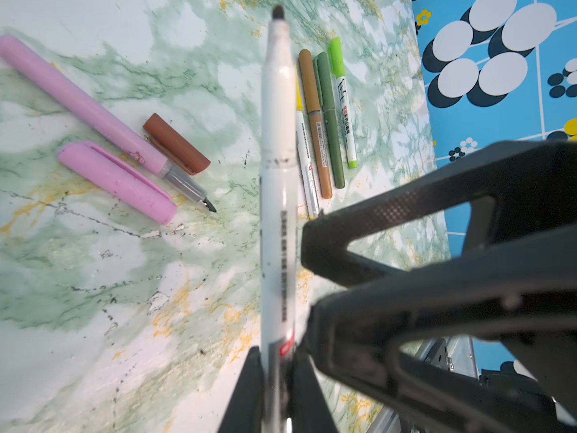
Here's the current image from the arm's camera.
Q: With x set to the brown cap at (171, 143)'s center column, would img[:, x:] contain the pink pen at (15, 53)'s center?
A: no
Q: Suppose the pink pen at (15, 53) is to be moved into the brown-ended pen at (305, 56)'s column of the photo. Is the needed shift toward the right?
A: yes
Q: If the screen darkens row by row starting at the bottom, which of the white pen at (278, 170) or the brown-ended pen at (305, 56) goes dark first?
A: the white pen
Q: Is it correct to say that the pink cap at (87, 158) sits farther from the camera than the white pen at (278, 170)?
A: yes
